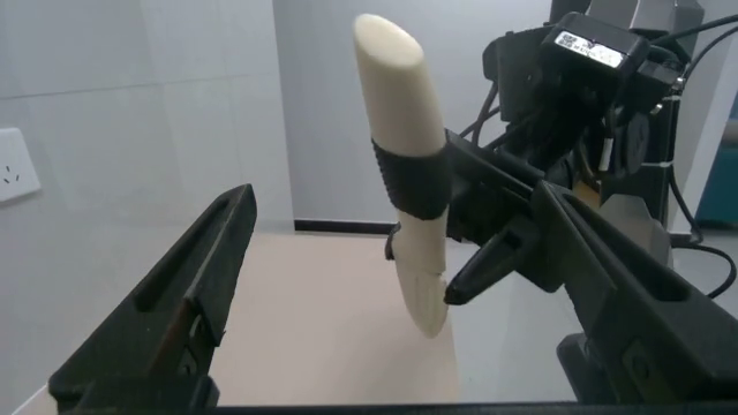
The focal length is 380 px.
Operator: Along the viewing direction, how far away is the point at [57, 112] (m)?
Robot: 0.503m
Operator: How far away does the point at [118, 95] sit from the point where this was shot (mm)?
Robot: 595mm
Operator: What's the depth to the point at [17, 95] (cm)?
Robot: 45.2cm
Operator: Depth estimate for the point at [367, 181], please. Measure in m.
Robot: 1.836m
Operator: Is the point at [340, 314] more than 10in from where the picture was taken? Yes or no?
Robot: yes
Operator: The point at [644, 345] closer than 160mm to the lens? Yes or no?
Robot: yes
